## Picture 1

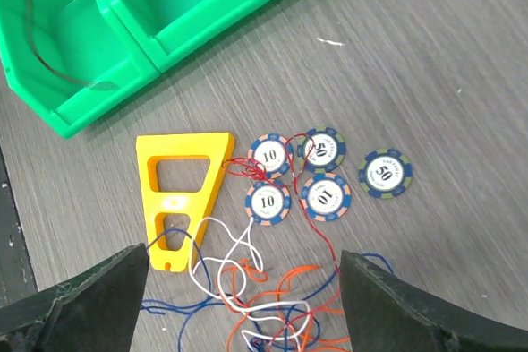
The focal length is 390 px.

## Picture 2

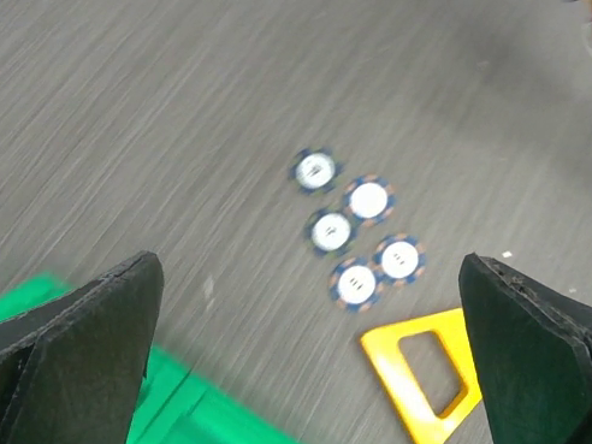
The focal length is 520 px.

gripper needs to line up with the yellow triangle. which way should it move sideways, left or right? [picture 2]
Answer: right
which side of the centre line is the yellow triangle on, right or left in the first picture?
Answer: left
